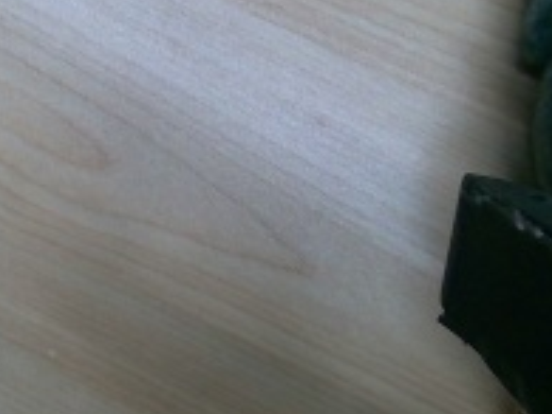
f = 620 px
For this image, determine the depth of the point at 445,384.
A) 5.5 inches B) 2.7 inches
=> A) 5.5 inches
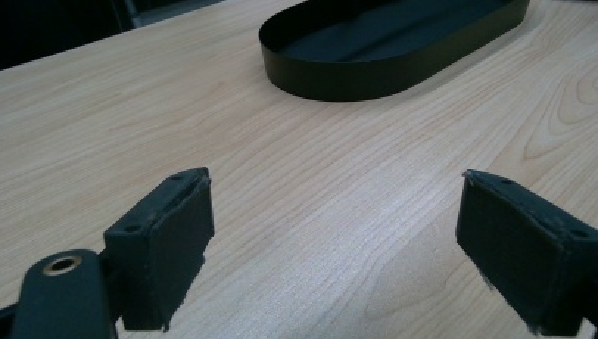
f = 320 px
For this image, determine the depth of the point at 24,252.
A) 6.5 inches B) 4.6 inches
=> A) 6.5 inches
